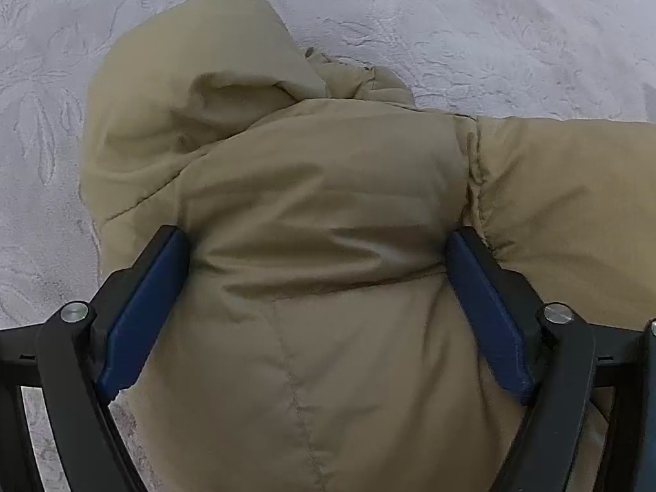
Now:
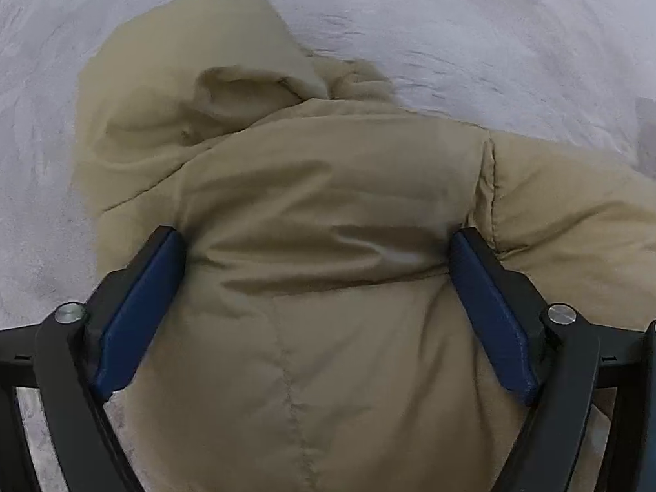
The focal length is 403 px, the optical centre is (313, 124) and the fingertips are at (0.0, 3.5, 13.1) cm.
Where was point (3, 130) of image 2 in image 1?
[7, 126]
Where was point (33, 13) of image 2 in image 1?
[40, 7]
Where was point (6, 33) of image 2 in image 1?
[11, 26]
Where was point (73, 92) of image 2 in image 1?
[82, 90]
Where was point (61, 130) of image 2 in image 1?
[68, 128]
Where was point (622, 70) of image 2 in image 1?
[628, 85]
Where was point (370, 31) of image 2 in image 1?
[388, 39]
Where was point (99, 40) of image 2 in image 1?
[109, 36]
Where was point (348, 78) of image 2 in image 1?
[367, 85]
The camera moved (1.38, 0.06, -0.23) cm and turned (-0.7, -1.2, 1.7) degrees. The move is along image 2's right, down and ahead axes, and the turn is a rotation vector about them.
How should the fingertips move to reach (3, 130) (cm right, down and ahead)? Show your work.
In image 1: (7, 126)
Lens distortion: too large to triangulate
Depth ≈ 19.3 cm
Right of the camera ≈ -19.1 cm
Down from the camera ≈ 0.3 cm
Offset = (right, down, depth) - fingertips = (-19.1, 0.3, 19.3) - (0.0, 3.5, 13.1) = (-19.1, -3.2, 6.2) cm
Between the fingers? no
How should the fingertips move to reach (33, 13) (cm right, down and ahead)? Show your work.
In image 1: (40, 7)
Lens distortion: too large to triangulate
Depth ≈ 23.2 cm
Right of the camera ≈ -20.4 cm
Down from the camera ≈ -8.1 cm
Offset = (right, down, depth) - fingertips = (-20.4, -8.1, 23.2) - (0.0, 3.5, 13.1) = (-20.4, -11.6, 10.1) cm
Between the fingers? no
